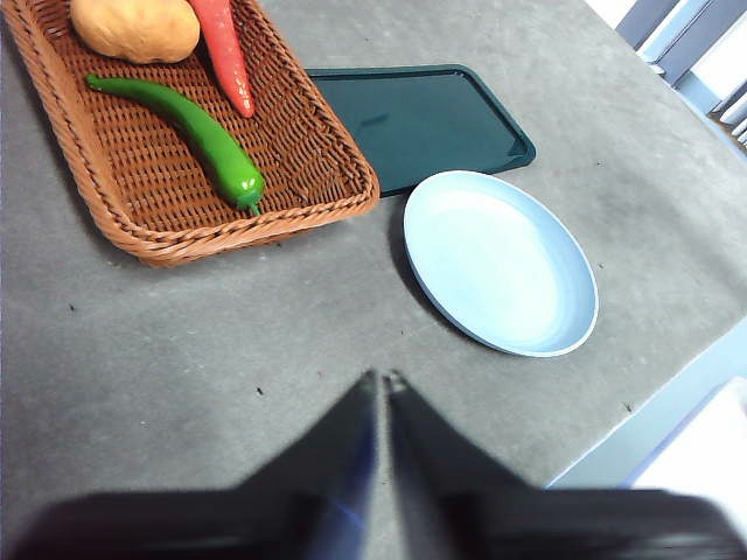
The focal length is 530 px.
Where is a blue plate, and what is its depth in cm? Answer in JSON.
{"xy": [501, 263], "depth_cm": 49.8}
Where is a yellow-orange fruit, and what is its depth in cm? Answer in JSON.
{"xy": [134, 28], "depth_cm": 39.8}
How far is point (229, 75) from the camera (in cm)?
44.1
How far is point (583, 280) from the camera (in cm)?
50.1
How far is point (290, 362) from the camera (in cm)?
35.8
